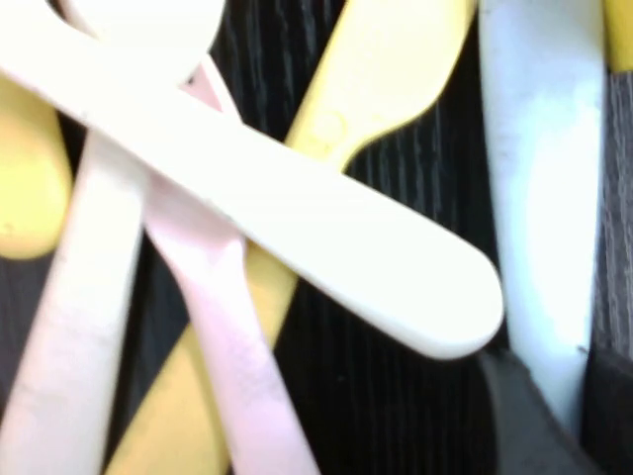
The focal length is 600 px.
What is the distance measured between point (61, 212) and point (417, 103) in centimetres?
6.8

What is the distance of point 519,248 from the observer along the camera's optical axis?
0.108 metres

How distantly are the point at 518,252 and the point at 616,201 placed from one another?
0.022m

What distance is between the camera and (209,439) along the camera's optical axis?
110 mm

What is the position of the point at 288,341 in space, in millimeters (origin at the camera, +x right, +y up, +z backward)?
(-5, -19, -120)

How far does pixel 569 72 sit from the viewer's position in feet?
0.336

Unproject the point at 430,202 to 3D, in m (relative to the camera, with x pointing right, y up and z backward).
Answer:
(0.022, 0.008, -0.113)

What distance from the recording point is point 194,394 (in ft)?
0.358

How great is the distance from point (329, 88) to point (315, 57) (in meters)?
0.010

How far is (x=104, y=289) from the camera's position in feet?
0.364

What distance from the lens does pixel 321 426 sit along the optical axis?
12.2 cm

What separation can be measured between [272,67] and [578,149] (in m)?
0.057

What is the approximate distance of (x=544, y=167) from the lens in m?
0.105

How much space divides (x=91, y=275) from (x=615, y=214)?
9.8 cm

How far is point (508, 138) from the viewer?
105 millimetres

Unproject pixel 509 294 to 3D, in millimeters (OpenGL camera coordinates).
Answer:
(36, -9, -109)

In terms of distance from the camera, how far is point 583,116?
0.104 m

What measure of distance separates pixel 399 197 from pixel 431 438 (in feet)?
0.159
